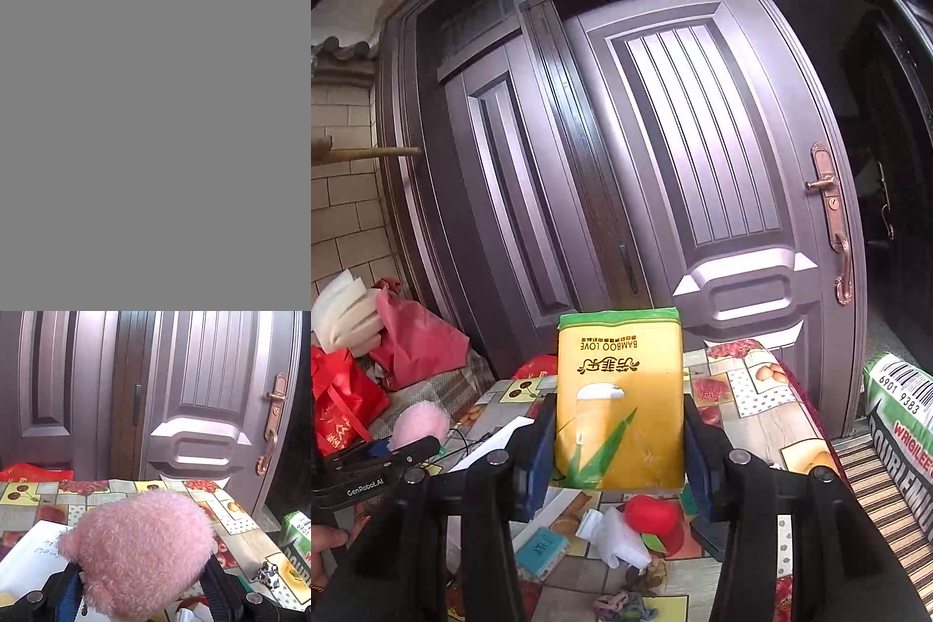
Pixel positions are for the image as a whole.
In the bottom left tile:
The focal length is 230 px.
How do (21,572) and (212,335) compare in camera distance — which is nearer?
(21,572)

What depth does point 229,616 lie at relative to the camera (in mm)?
64

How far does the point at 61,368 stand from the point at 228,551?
84.3 cm

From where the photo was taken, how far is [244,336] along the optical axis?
2.794 feet

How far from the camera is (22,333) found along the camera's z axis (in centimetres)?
66.7

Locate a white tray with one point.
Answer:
[25,576]

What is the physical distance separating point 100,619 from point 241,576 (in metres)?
0.318

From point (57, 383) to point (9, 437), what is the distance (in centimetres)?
31.3

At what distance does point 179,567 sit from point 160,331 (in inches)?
36.29

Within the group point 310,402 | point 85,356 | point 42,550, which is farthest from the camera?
point 310,402

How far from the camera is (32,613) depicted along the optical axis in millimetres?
56

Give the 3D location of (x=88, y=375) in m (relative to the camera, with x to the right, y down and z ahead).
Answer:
(-0.248, -0.358, 0.796)

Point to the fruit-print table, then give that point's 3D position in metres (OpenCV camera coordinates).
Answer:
(242, 524), at (0.254, 0.161, 0.609)

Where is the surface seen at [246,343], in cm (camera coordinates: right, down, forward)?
(41.7, -57.7, 86.8)

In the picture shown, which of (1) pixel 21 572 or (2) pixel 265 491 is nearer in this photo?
(1) pixel 21 572

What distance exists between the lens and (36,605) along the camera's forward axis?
0.060 m

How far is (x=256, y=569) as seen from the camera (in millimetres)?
450

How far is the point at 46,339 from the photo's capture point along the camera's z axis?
0.706 metres

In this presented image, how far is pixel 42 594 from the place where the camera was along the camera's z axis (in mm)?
67

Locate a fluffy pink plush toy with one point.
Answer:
(139, 553)
